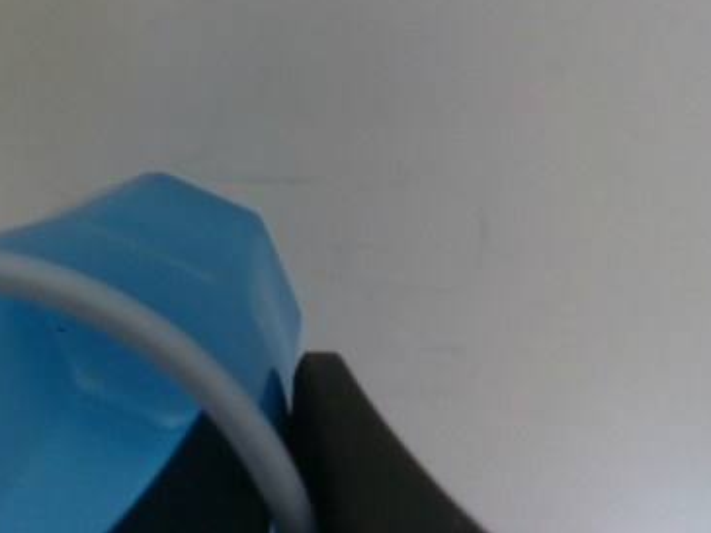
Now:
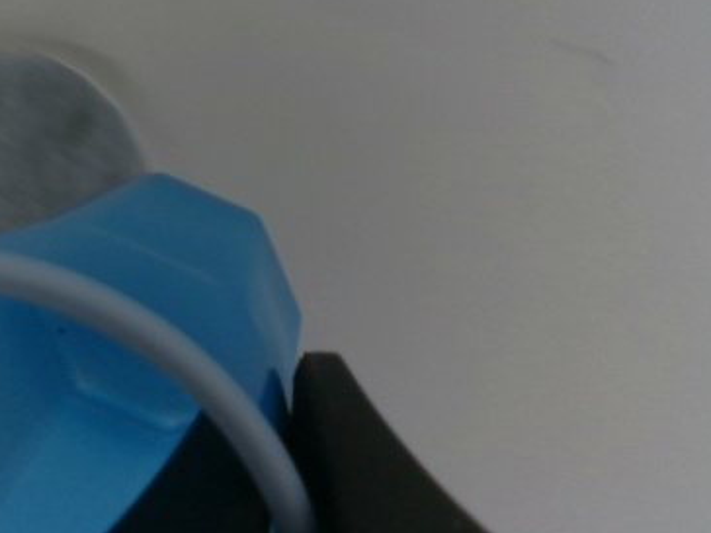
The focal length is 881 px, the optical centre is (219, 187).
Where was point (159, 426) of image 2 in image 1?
moved
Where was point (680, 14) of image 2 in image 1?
out of view
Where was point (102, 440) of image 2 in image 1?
moved
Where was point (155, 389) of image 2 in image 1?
moved
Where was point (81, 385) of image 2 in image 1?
moved
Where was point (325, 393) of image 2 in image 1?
on the gripper
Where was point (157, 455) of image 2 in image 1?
moved
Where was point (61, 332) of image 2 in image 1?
moved
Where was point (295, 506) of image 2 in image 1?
on the gripper
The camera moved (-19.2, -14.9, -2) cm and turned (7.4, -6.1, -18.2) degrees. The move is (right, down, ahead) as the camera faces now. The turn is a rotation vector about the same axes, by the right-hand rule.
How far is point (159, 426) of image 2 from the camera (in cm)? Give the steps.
In image 1: it moved, so can't triangulate
Estimated depth ≈ 15.4 cm
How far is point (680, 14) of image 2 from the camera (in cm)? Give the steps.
In image 1: out of view, so can't triangulate
Estimated depth ≈ 22.9 cm
